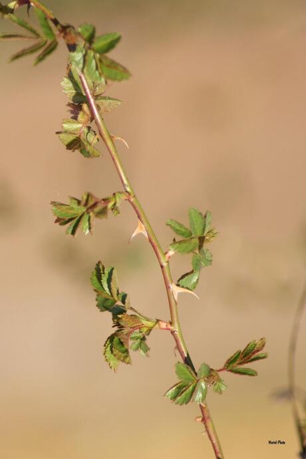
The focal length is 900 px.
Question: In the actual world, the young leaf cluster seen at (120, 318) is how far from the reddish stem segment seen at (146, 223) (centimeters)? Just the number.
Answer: 3.1

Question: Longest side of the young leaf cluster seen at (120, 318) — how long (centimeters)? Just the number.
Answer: 3.3

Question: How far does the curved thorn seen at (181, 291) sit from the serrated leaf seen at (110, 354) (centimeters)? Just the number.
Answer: 3.2

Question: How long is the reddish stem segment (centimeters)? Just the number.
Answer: 15.1

